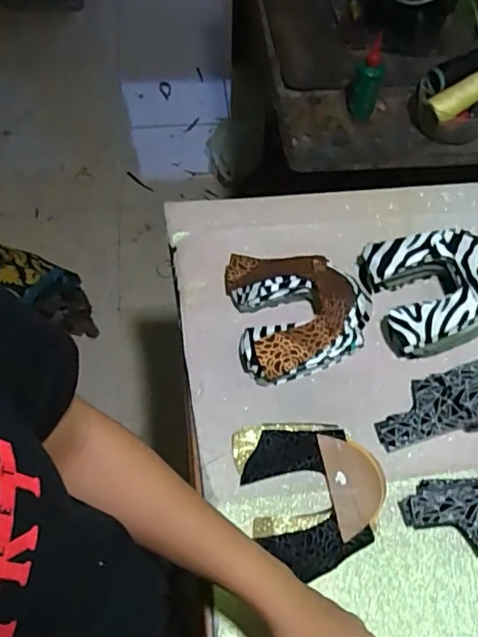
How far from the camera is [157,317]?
1595mm

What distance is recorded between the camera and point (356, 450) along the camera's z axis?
1.889 ft

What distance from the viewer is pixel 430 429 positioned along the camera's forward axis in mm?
589

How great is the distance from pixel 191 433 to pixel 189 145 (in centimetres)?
158.5

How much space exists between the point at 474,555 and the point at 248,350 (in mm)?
318

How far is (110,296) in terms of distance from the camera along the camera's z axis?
1646mm

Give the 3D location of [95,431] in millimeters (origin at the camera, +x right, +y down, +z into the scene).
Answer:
(-102, 81, 384)

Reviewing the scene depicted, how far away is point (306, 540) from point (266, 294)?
299 mm

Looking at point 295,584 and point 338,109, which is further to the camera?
point 338,109

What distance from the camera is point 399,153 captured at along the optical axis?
90.7 centimetres

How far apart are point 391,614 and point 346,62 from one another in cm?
85.3

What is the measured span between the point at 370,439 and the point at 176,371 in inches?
39.37

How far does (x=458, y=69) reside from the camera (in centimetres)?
91.0

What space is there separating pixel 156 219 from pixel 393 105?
966 mm

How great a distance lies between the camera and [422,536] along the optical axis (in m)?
0.533

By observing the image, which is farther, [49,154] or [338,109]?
[49,154]

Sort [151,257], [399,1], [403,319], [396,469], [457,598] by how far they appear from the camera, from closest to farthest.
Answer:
[457,598]
[396,469]
[403,319]
[399,1]
[151,257]

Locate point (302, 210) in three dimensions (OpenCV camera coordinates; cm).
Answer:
(8.9, -14.9, 79.7)

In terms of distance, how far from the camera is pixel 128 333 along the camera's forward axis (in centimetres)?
160.6

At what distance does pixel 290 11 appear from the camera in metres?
1.033

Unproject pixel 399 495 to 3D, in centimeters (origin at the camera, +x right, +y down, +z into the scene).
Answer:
(16.9, 18.7, 56.1)

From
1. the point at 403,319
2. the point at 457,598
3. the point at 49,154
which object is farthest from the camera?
the point at 49,154

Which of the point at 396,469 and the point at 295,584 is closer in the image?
the point at 295,584
